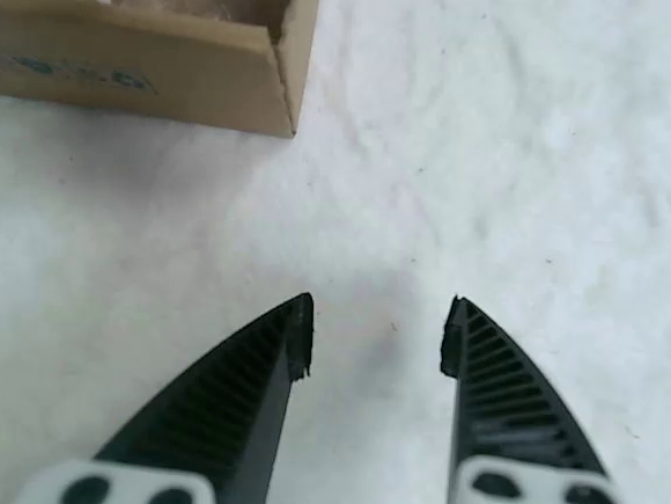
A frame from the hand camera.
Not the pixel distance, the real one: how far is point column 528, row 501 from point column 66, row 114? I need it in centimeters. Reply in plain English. The Euclidean distance from point column 528, row 501 to point column 66, row 114 measures 16.7 centimeters.
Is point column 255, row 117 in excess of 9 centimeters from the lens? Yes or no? yes
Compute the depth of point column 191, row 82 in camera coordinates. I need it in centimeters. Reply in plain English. Seen from the camera, point column 191, row 82 lies at a depth of 12.8 centimeters.
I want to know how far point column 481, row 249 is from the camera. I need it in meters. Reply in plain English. The estimated depth of point column 481, row 249 from the camera is 0.153 meters.
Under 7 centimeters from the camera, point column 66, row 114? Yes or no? no
